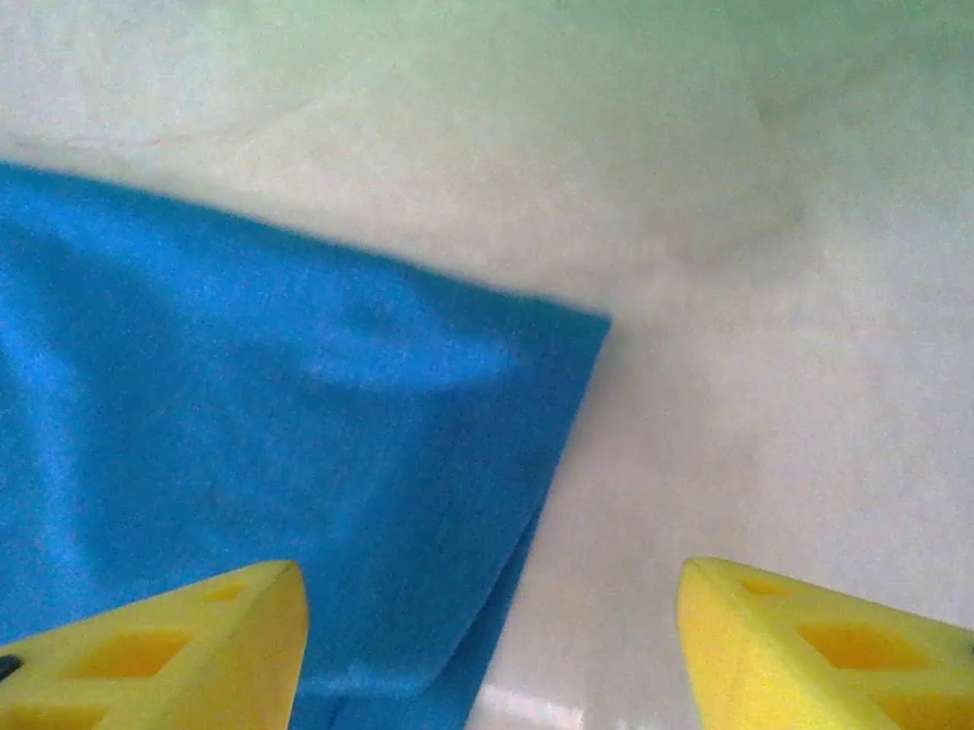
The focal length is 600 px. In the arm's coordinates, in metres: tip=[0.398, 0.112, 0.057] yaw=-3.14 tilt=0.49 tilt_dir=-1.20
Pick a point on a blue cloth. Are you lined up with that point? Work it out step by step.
Blue cloth: at (235, 391)
Going straight down, the gripper lands at: (526, 521)
Offset right in the picture ≈ -0.074 m
Offset up in the picture ≈ 0.030 m
Picture right, in the arm's axes = (cos(yaw), sin(yaw)) = (cos(-3.14), sin(-3.14)) = (-1.000, -0.002)
Picture up, in the arm's axes = (-sin(yaw), cos(yaw)) = (0.002, -1.000)
Move = offset right × picture right + offset up × picture up = -0.074 × (-1.000, -0.002) + 0.030 × (0.002, -1.000) = (0.074, -0.030) m
New position = tip + move = (0.398, 0.112) + (0.074, -0.030) = (0.472, 0.082) m
Length of the move = √(0.074² + (-0.030)²) = 0.080 m
Lined up (within 0.02 m)? 0.080 ≥ 0.02, so no
